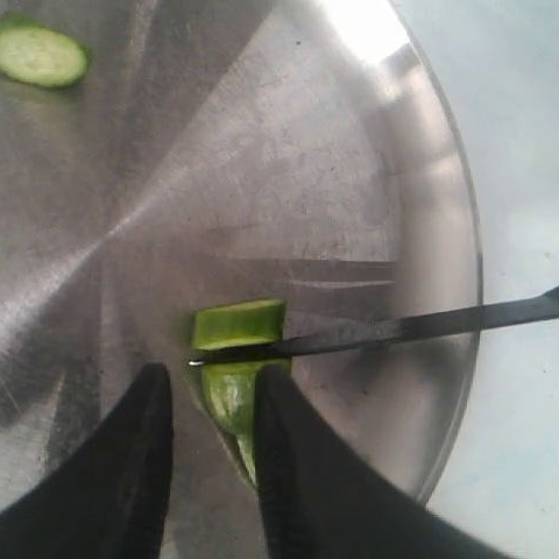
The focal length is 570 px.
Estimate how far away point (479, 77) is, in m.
0.226
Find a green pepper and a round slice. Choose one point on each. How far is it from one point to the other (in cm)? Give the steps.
Green pepper: pixel (238, 372), depth ≈ 15.6 cm
Round slice: pixel (35, 52), depth ≈ 15.8 cm
Offset across the image ≈ 10.3 cm
Depth offset = 15.8 − 15.6 = 0.2 cm
Distance = √(offset across the image² + depth offset²) = √(10.3² + 0.2²) = 10.3 cm
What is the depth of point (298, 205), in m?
0.193
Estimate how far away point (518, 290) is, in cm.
21.5
